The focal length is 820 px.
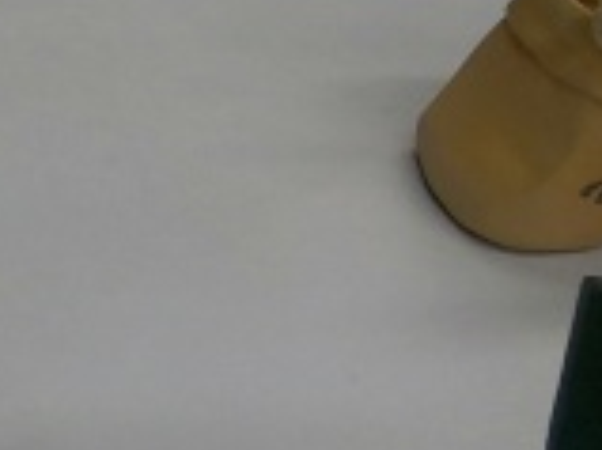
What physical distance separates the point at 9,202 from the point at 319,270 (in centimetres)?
9.9

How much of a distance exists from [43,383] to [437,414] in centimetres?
11.1

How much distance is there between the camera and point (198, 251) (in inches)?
9.97

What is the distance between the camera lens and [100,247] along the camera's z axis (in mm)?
240

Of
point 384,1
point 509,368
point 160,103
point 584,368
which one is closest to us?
point 584,368

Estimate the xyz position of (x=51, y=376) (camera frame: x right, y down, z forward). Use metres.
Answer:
(-0.064, 0.039, 0.202)

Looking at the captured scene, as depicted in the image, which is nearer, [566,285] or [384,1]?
[566,285]

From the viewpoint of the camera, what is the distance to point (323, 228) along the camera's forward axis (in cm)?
28.1

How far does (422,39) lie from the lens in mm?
398

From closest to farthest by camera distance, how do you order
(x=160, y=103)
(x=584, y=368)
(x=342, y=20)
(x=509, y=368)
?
1. (x=584, y=368)
2. (x=509, y=368)
3. (x=160, y=103)
4. (x=342, y=20)

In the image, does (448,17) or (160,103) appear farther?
(448,17)

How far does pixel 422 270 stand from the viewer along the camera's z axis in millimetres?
284

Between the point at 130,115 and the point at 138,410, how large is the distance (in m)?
0.124

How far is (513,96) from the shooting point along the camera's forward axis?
0.284m

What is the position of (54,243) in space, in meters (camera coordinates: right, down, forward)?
(-0.072, 0.005, 0.235)

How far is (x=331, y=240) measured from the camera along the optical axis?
27.8 centimetres

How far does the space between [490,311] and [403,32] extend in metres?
0.166

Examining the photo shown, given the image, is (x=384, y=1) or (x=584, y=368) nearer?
(x=584, y=368)

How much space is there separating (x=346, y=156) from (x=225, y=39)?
0.077 meters

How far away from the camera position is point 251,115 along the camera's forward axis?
31.5 cm

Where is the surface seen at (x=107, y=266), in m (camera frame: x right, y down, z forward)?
(-0.056, 0.012, 0.236)

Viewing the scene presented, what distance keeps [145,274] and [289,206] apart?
0.064 m

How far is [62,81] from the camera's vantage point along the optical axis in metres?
0.291
